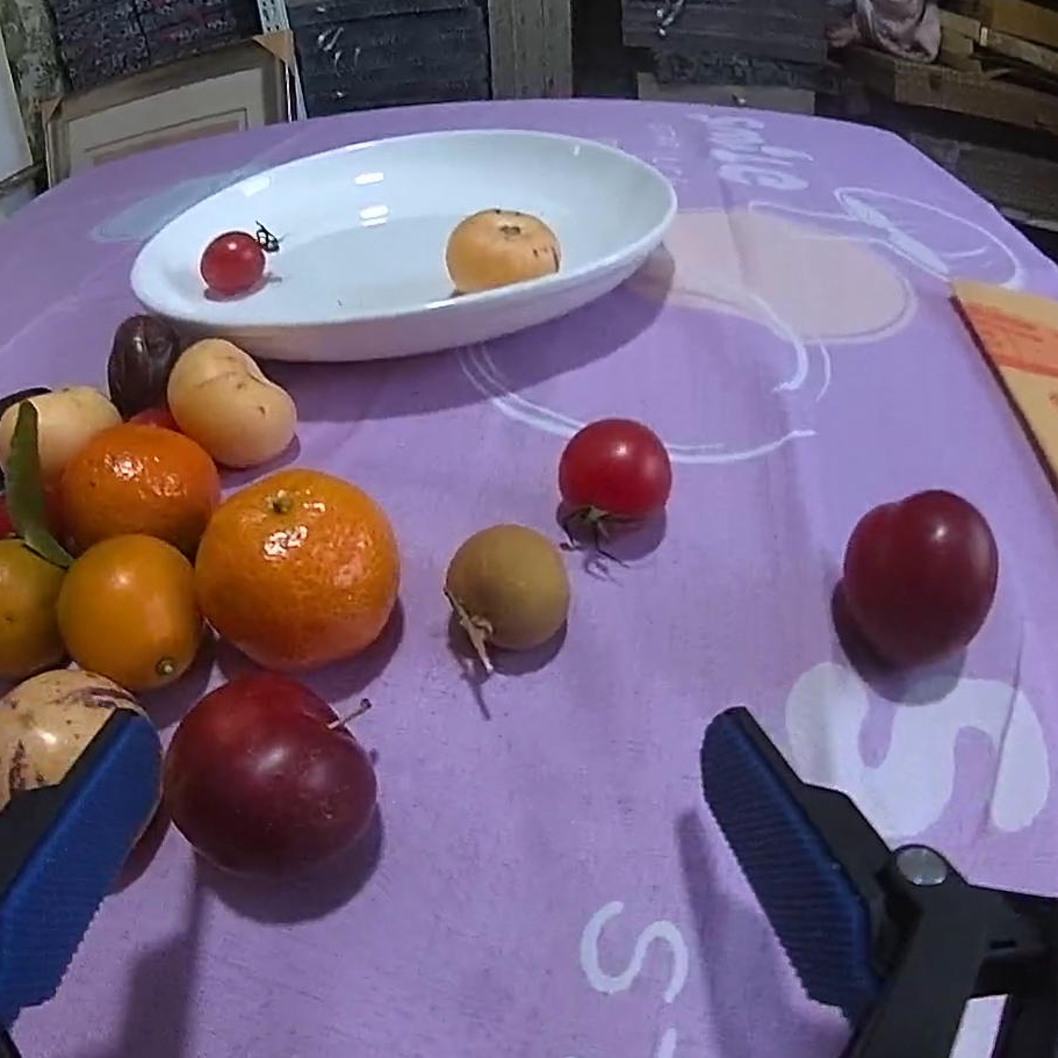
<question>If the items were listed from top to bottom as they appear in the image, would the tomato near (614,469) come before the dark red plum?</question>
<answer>Yes</answer>
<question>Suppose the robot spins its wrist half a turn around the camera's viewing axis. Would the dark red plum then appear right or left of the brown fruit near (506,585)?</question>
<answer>Right</answer>
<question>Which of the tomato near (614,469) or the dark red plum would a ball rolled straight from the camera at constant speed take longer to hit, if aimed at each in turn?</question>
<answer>The tomato</answer>
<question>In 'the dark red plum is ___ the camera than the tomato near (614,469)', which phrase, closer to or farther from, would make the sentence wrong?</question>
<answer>Farther from</answer>
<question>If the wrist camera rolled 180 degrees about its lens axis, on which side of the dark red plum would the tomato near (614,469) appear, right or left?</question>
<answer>Left</answer>
